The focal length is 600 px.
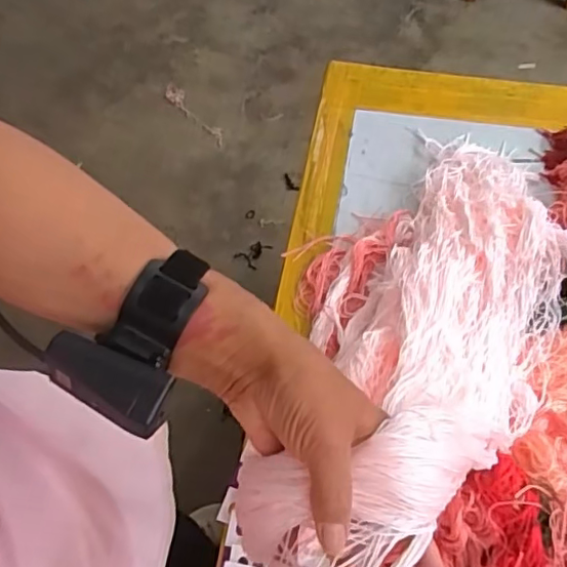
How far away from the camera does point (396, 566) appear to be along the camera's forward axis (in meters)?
0.318

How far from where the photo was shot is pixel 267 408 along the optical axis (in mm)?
326

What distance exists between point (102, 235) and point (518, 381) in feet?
1.352

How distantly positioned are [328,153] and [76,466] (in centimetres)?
47.5

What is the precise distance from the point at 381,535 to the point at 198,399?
1022 mm

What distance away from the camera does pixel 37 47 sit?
6.436 feet

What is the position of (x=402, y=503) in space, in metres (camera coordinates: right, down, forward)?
(0.065, 0.119, 0.317)

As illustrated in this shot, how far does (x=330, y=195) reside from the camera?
71.2cm

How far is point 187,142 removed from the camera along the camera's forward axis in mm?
1623

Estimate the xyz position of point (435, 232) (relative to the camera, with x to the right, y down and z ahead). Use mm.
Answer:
(163, -55, 628)

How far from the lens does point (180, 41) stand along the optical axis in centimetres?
174.8

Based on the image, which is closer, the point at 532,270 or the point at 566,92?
the point at 532,270

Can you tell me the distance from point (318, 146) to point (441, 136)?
15.7cm

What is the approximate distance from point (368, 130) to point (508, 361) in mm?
342

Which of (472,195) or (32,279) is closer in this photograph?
(32,279)

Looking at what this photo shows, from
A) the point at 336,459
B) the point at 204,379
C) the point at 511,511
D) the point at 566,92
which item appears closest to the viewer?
the point at 336,459

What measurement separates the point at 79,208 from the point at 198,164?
4.222 feet

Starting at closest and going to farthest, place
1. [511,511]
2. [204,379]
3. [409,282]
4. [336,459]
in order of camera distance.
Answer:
[336,459], [204,379], [511,511], [409,282]

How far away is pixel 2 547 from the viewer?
0.320 metres

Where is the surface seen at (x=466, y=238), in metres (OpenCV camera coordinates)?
(0.193, -0.047, 0.614)

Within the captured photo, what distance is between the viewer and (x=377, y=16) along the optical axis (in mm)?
1730

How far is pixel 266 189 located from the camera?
1517 mm

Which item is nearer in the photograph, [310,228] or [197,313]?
[197,313]
